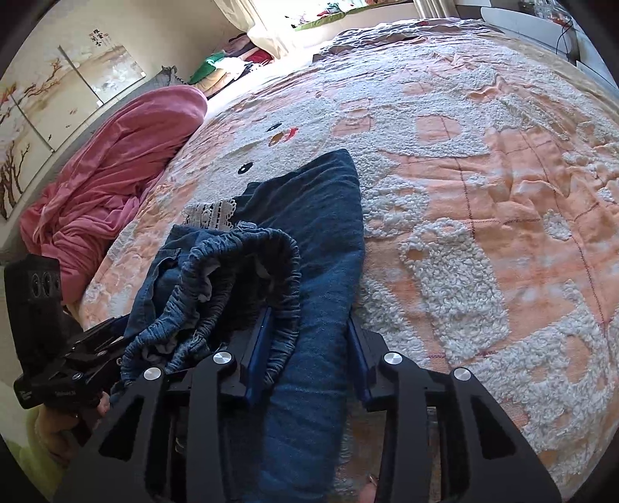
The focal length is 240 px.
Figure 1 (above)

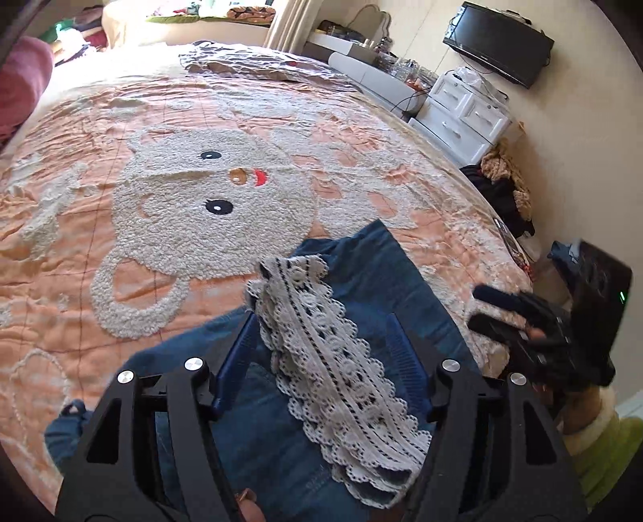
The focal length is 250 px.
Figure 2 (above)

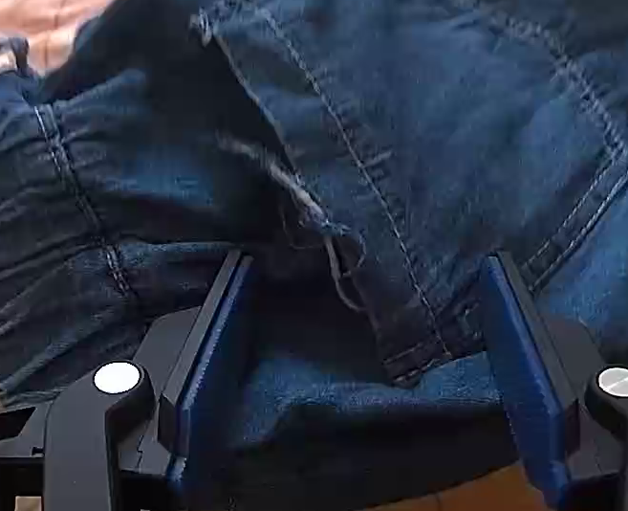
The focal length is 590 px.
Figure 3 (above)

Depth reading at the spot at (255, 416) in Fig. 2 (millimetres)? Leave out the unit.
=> 128
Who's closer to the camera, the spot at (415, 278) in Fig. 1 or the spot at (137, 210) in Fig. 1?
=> spot at (415, 278) in Fig. 1
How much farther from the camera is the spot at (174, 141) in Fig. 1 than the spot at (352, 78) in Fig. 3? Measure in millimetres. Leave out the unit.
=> 613
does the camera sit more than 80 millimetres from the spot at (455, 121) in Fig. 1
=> yes
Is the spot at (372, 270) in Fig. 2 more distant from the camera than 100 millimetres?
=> yes
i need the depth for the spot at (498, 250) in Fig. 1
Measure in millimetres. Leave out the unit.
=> 99
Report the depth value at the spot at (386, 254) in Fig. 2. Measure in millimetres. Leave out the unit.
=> 257
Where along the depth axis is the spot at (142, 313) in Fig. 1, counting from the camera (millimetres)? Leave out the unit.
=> 126
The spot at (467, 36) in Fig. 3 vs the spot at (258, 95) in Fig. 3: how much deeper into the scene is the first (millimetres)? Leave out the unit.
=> 44
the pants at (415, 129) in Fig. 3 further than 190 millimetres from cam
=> no
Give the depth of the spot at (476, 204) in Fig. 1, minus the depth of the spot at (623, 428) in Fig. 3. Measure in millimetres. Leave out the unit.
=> 50
